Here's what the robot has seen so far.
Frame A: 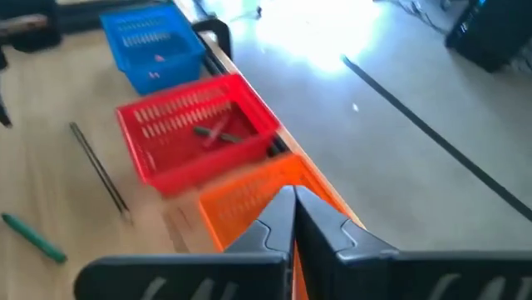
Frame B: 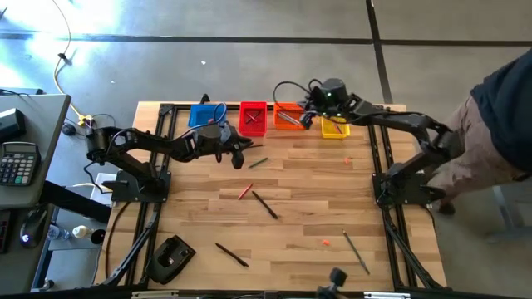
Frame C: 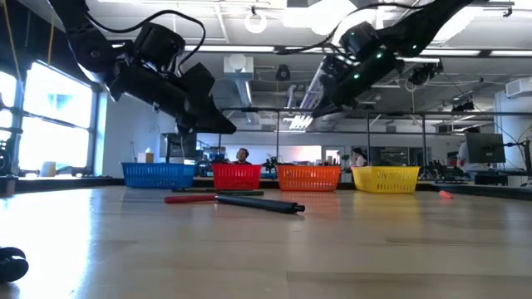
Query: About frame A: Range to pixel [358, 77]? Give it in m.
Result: 1.807 m
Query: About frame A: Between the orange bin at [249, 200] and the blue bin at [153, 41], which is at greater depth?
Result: the blue bin
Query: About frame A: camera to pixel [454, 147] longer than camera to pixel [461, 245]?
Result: yes
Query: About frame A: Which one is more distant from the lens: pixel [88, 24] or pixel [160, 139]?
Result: pixel [88, 24]
